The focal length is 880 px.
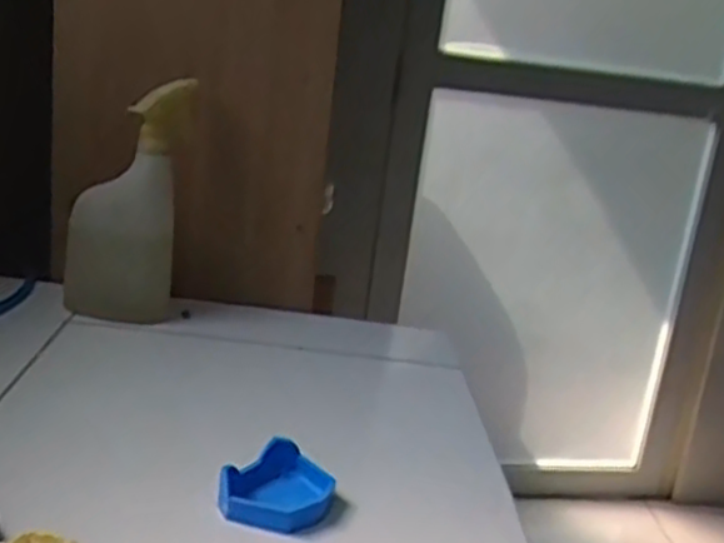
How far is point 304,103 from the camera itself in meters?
0.88

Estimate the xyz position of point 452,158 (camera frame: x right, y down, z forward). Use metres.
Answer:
(0.174, -0.219, 1.709)

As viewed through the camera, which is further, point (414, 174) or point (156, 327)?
point (414, 174)

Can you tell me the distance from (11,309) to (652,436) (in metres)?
1.62

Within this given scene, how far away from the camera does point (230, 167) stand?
918 mm

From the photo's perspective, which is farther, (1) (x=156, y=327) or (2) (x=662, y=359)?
(2) (x=662, y=359)

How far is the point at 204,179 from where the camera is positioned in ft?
3.03

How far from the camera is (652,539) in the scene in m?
1.99

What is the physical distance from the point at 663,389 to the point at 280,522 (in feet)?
5.38

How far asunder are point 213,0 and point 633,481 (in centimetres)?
167.1

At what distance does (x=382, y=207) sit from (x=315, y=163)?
2.555ft

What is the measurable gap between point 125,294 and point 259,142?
0.20 meters

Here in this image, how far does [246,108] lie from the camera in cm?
89.2

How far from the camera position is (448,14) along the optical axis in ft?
5.22

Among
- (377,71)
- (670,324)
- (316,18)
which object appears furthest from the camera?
(670,324)

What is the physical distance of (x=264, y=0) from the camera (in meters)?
0.85

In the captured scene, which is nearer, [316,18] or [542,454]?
[316,18]

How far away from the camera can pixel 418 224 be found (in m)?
1.83

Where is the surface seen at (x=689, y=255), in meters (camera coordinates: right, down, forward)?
(0.649, -0.031, 1.750)

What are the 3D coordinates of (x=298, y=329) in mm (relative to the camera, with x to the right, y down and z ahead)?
(-67, 61, 925)

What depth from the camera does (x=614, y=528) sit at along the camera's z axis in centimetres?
200.9

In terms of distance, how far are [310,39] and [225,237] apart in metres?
0.23

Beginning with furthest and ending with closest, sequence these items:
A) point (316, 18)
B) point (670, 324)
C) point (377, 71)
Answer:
point (670, 324) > point (377, 71) > point (316, 18)
